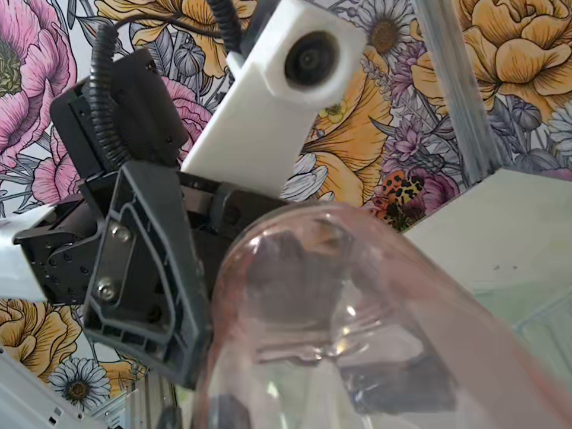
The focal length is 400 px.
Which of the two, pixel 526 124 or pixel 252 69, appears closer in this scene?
pixel 252 69

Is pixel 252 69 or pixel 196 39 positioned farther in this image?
pixel 196 39

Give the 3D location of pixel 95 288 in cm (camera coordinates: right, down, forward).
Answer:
(-7.1, 2.6, 13.7)

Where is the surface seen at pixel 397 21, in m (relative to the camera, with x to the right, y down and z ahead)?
(0.189, -0.323, 0.763)

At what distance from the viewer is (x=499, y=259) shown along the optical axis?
648 mm

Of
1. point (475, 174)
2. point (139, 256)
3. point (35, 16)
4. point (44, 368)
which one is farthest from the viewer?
point (475, 174)

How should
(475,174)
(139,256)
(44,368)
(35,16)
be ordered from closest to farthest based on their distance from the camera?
(139,256)
(35,16)
(44,368)
(475,174)

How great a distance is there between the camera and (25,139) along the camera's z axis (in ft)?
1.861

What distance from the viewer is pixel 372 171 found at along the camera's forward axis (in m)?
0.821

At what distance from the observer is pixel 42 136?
1.891 ft

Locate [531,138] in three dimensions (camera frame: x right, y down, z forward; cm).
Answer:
(40.3, -12.4, 78.8)

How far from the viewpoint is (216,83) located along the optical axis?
663 mm

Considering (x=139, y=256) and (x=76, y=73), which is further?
(x=76, y=73)

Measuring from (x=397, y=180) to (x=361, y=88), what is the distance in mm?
188

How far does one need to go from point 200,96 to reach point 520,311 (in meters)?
0.524

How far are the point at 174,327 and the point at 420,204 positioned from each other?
836 mm

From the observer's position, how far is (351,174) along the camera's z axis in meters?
0.805

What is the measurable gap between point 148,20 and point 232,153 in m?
0.541

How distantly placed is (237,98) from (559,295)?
53.8 centimetres

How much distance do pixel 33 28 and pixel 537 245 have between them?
790mm

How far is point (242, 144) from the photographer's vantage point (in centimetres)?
17.1

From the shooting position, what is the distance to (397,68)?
78.6cm

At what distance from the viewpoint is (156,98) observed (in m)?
0.219
